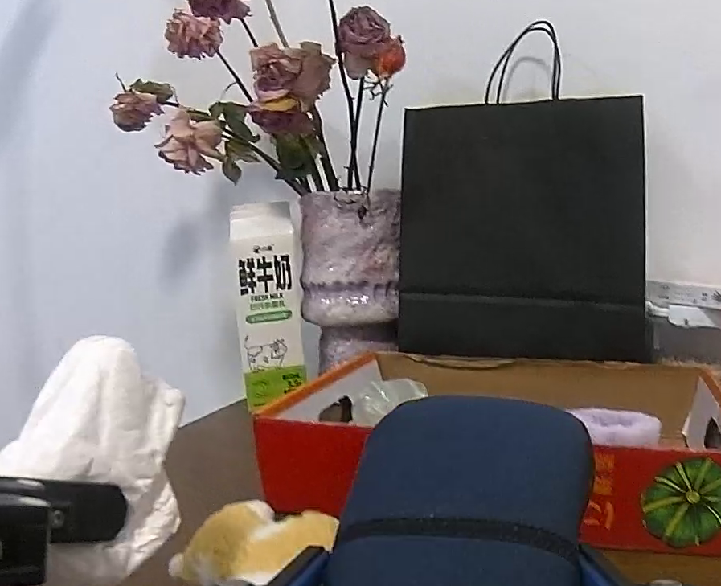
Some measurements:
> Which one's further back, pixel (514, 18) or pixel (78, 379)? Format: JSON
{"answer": "pixel (514, 18)"}
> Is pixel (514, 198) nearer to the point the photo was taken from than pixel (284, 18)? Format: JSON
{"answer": true}
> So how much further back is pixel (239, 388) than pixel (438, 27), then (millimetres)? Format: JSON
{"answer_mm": 200}
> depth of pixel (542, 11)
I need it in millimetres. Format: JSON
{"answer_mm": 639}
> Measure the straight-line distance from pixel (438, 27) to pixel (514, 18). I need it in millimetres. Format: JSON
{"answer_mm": 96}
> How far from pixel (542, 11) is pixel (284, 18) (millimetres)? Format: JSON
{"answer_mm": 362}
